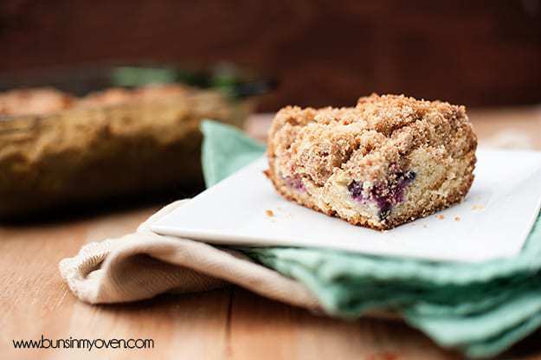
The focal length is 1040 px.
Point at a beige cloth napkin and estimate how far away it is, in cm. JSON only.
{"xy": [170, 270], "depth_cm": 47.3}
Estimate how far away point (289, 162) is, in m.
0.549
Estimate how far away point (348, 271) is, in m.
0.418
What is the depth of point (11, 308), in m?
0.481
